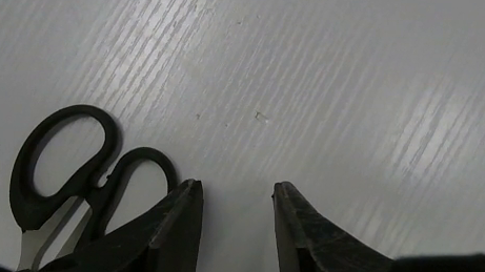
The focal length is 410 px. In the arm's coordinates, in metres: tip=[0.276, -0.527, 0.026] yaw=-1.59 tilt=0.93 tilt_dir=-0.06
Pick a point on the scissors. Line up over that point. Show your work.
Scissors: at (33, 208)
Where the gripper would land: (236, 187)
Offset right in the image ≈ -0.071 m
Offset up in the image ≈ -0.006 m
Image right, in the arm's axes = (cos(yaw), sin(yaw)) = (cos(-1.59), sin(-1.59)) = (-0.019, -1.000)
Image up, in the arm's axes = (-sin(yaw), cos(yaw)) = (1.000, -0.019)
Move = offset right × image right + offset up × image up = -0.071 × (-0.019, -1.000) + (-0.006) × (1.000, -0.019) = (-0.005, 0.071) m
Target = tip + move = (0.276, -0.527) + (-0.005, 0.071) = (0.271, -0.456) m
Distance to move = √((-0.005)² + 0.071²) = 0.071 m
Lined up to begin with (within 0.02 m)? 0.071 ≥ 0.02, so no
